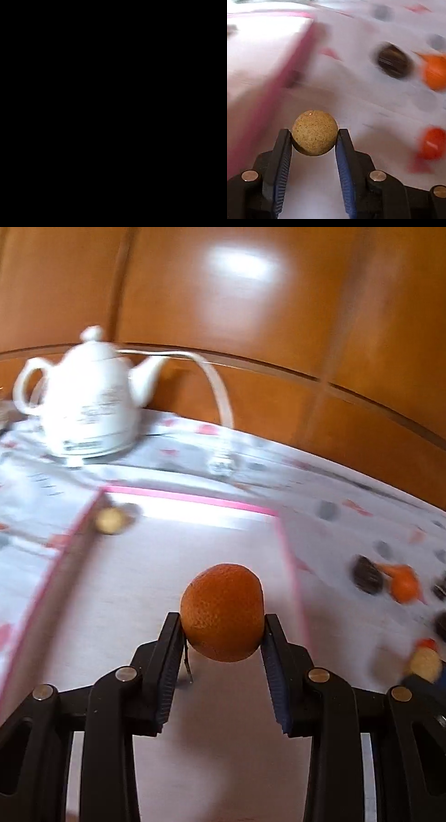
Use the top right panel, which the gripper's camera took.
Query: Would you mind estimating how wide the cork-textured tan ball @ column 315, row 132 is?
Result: 2.6 centimetres
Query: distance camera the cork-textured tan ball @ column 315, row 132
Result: 11.0 centimetres
